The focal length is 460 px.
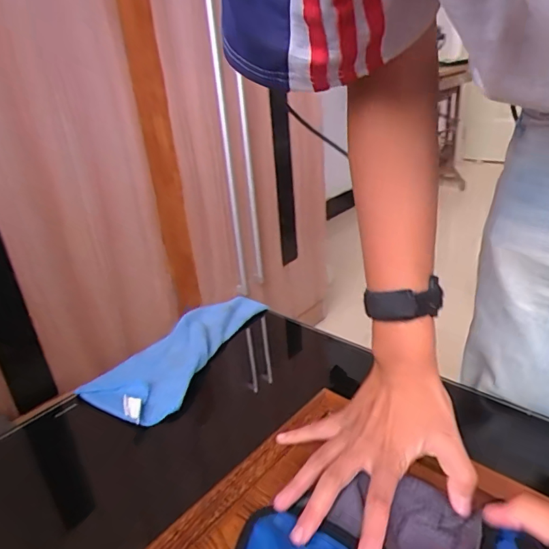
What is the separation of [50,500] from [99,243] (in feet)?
1.82

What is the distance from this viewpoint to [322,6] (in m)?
0.25

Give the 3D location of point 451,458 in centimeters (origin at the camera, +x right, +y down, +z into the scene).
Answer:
(13.1, 13.7, 34.0)

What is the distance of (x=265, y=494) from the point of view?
39.6 centimetres

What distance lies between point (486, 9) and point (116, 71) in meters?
0.82

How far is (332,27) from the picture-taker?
0.873ft

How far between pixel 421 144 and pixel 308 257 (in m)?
1.11

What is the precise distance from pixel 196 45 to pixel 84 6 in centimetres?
24.4

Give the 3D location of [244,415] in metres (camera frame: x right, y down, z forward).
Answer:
(-0.090, 0.427, 1.389)

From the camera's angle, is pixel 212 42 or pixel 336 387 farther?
pixel 336 387

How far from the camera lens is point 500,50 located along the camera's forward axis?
0.813ft

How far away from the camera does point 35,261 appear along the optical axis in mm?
821

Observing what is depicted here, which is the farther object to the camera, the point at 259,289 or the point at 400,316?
the point at 259,289

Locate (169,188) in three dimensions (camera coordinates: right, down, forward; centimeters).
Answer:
(-23.7, -19.4, 103.0)

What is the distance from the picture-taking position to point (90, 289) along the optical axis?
0.94 meters

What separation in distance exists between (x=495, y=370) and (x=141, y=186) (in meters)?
0.77

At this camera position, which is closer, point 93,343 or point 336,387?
point 93,343

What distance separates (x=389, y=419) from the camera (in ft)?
1.20

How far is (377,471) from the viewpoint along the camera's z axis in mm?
345

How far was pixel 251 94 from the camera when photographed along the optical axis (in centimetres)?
111.2

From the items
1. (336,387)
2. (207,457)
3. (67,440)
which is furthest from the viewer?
(336,387)

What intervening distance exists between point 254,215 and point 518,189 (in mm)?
844

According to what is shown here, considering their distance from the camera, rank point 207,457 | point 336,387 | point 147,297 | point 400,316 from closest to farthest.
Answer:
1. point 400,316
2. point 147,297
3. point 207,457
4. point 336,387
